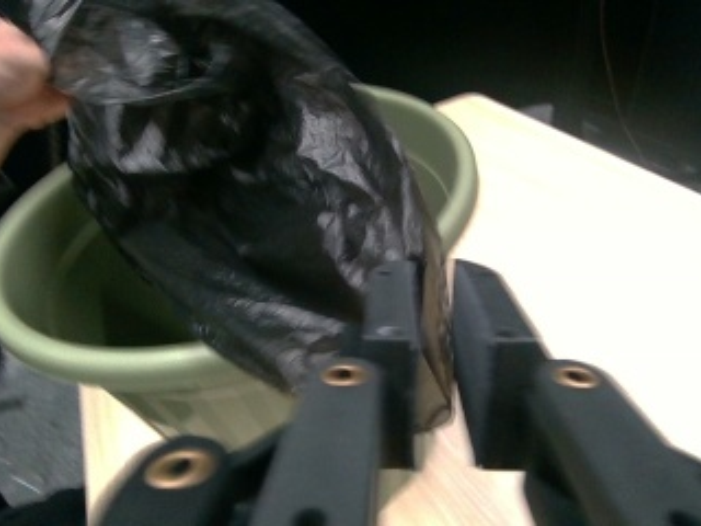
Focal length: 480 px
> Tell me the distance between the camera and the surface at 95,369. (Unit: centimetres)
16.5
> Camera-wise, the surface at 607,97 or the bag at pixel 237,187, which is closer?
bag at pixel 237,187
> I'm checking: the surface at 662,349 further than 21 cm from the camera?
yes
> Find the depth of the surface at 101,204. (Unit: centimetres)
15.8
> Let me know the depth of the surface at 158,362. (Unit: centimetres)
16.2
